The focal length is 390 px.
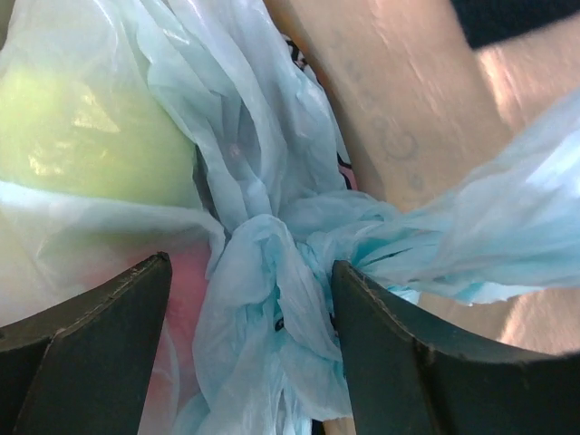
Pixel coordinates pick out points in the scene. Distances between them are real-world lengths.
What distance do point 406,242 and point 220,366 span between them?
77 millimetres

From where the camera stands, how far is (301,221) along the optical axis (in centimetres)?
15.5

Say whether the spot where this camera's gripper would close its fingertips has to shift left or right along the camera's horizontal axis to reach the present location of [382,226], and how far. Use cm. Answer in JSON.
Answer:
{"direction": "right", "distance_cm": 4.8}

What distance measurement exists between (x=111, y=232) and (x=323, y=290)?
0.249ft

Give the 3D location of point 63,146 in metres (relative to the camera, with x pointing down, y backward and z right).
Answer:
(-0.023, -0.124, -0.075)

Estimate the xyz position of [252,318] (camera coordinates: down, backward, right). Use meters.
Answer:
(0.035, -0.137, -0.013)

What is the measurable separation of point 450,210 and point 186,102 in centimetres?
9.8

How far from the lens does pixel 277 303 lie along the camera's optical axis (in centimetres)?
13.8

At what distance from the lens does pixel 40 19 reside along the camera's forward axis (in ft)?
0.411

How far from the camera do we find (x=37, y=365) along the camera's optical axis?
63 mm

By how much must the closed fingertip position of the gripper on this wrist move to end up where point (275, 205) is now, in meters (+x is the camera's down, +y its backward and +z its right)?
(-0.024, -0.004, 0.010)

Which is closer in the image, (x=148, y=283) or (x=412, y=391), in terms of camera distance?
(x=412, y=391)

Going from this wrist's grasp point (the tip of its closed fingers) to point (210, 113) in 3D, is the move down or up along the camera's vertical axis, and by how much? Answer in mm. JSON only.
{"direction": "up", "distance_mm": 56}

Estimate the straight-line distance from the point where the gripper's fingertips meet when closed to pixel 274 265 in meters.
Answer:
0.016

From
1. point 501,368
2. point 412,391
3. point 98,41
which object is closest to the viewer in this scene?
point 501,368

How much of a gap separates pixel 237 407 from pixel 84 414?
0.064 meters

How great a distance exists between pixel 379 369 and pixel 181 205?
8.8 centimetres

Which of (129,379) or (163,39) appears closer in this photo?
(129,379)

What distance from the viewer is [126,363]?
0.103 m

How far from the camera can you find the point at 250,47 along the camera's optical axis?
0.148 m

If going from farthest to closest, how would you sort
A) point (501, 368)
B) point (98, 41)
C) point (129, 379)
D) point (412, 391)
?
point (98, 41), point (129, 379), point (412, 391), point (501, 368)

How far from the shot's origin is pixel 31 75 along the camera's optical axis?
122 mm

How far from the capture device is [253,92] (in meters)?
0.138

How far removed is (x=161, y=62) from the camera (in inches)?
5.20

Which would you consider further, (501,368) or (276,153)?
(276,153)

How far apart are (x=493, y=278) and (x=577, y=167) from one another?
0.145 ft

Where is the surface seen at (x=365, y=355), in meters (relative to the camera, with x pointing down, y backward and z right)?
(0.036, -0.102, 0.019)
